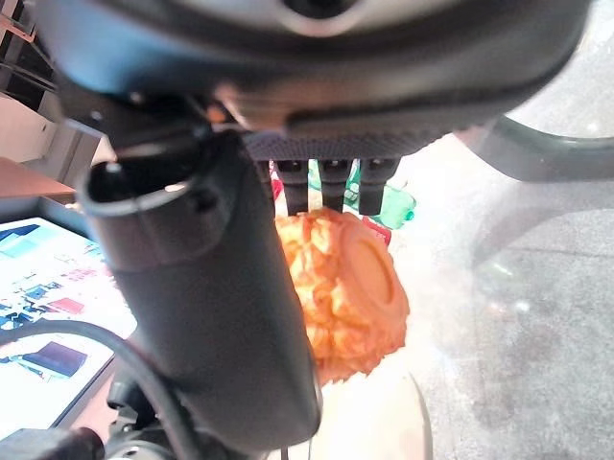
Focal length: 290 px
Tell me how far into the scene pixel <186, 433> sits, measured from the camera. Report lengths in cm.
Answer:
8
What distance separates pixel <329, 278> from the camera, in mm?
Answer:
102
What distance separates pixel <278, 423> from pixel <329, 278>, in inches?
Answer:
2
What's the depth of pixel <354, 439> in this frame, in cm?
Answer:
29
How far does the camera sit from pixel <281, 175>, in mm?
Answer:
130
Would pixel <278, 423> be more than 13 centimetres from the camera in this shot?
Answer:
Nope.
